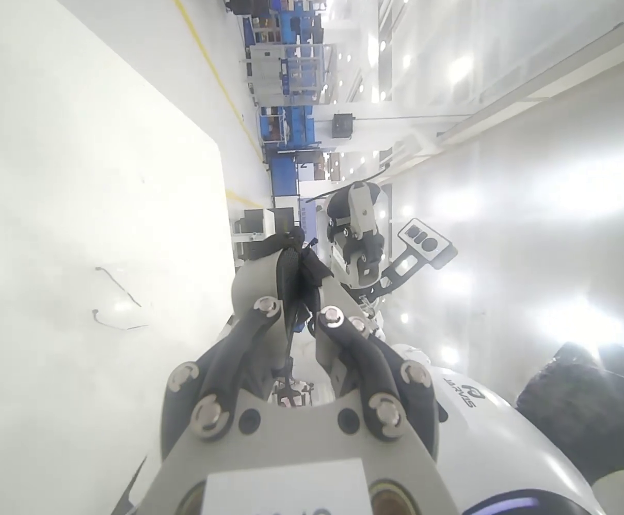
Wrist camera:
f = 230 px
Query: Which of the spot at pixel (61, 210) or the spot at pixel (479, 122) is the shorter distance from the camera? Format: JSON
Result: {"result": "spot at pixel (61, 210)"}
Query: Measure the spot at pixel (457, 334) to the spot at pixel (519, 332), straight line. Report lengths in inches. Format: JSON
Result: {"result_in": 42.1}
Query: Tell me if the spot at pixel (457, 334) is beyond 90in from the camera. Format: JSON
Result: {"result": true}
Query: Checking: how far is the spot at pixel (519, 332) from my camera right now? Report lengths in inches. Format: JSON
Result: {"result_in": 148.9}
